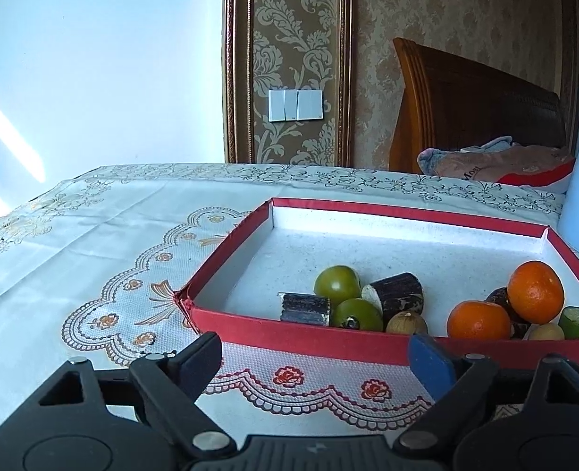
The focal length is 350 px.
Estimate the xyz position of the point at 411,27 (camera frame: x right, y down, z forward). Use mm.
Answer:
(448, -803, 1123)

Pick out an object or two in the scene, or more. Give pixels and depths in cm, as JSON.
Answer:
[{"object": "red tray", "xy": [357, 347], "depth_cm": 19.8}, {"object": "desk", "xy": [60, 269], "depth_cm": 31.8}]

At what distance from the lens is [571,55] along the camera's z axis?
1.887m

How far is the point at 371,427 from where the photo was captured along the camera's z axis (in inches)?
6.48

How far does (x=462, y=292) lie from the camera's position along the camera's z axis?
0.886 ft

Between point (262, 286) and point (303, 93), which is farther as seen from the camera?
point (303, 93)

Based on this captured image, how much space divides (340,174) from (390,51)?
0.800 meters

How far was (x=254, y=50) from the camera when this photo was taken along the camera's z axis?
84.4 centimetres

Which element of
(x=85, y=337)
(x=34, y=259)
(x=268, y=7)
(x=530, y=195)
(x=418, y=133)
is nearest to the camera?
(x=85, y=337)

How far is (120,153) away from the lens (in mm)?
840

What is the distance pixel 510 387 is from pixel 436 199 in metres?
0.446

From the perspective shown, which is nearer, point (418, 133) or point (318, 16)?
point (318, 16)

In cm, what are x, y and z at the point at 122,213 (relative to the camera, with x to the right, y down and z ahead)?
(-23.2, -3.2, 45.2)

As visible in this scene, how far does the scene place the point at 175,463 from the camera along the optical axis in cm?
5.1

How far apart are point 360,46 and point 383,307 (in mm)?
1090

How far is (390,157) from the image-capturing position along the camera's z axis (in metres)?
1.266

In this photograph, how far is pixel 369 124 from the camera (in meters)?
1.177

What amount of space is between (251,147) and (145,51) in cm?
39.5
